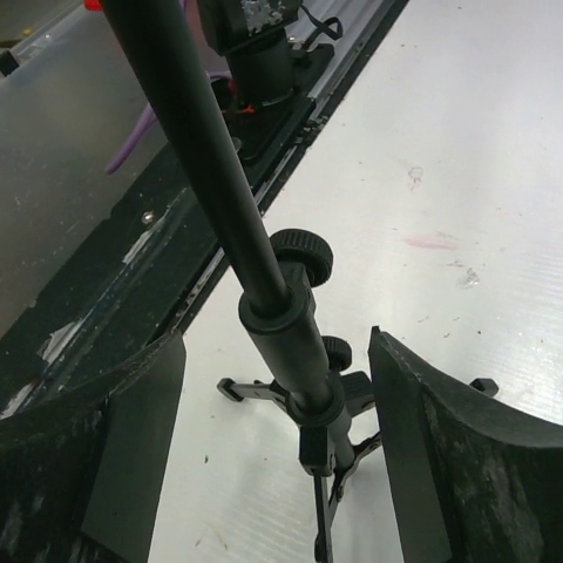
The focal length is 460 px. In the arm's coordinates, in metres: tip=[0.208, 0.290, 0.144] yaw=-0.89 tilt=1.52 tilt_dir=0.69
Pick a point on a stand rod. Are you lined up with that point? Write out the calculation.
Stand rod: at (151, 28)
Where the gripper would land, going straight down: (275, 344)
Gap right in the image ≈ 0.007 m (measured parallel to the ground, though from here the point appears left of the landing spot)
Gap up in the image ≈ -0.008 m (measured parallel to the ground, though from here the point appears above the landing spot)
Image right, in the arm's axes = (cos(yaw), sin(yaw)) = (cos(-0.89), sin(-0.89)) = (0.629, -0.777)
Image up, in the arm's axes = (-sin(yaw), cos(yaw)) = (0.777, 0.629)
Move = gap right × image right + gap up × image up = 0.007 × (0.629, -0.777) + (-0.008) × (0.777, 0.629) = (-0.002, -0.010) m
Goal = tip + move = (0.208, 0.290) + (-0.002, -0.010) = (0.206, 0.280) m
Distance to move = √((-0.002)² + (-0.010)²) = 0.010 m
Lined up (within 0.02 m)? 0.010 < 0.02, so yes
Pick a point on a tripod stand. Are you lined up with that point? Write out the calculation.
Tripod stand: at (323, 411)
Where the gripper would land, going straight down: (275, 344)
Gap right in the image ≈ 0.011 m
Gap up in the image ≈ -0.012 m
Image right, in the arm's axes = (cos(yaw), sin(yaw)) = (cos(-0.89), sin(-0.89)) = (0.629, -0.777)
Image up, in the arm's axes = (-sin(yaw), cos(yaw)) = (0.777, 0.629)
Move = gap right × image right + gap up × image up = 0.011 × (0.629, -0.777) + (-0.012) × (0.777, 0.629) = (-0.002, -0.016) m
Goal = tip + move = (0.208, 0.290) + (-0.002, -0.016) = (0.206, 0.274) m
Distance to move = √((-0.002)² + (-0.016)²) = 0.016 m
Lined up (within 0.02 m)? 0.016 < 0.02, so yes
